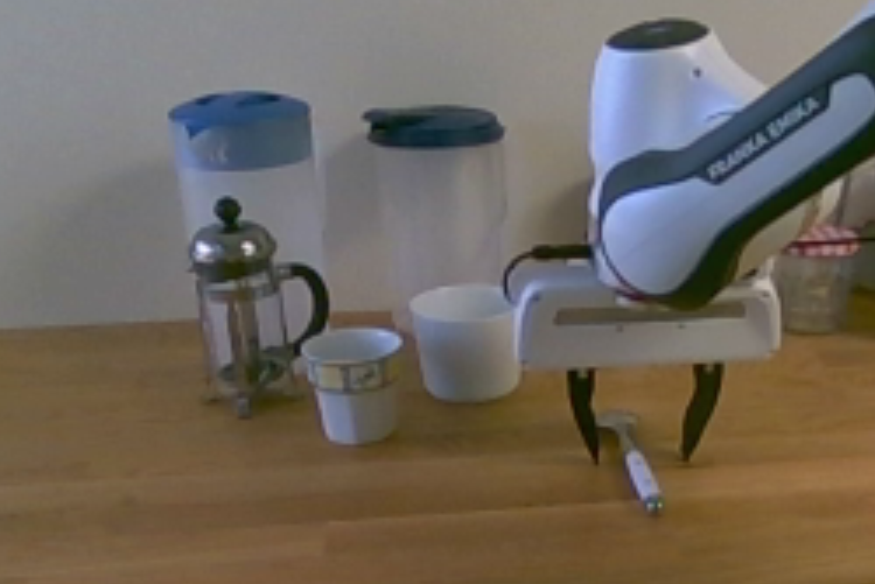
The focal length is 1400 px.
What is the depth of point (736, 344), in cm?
104.9
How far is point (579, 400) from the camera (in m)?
1.074
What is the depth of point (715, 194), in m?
0.800
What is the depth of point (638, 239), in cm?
83.2
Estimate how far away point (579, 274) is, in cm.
101.1
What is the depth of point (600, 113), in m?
0.924
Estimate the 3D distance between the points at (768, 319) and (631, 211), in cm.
23.0
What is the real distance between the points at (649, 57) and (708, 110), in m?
0.050
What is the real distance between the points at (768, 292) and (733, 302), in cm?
2.8
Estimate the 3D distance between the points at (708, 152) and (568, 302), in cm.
24.5
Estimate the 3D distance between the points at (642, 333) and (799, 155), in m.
0.293
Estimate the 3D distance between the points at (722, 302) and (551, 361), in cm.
13.4
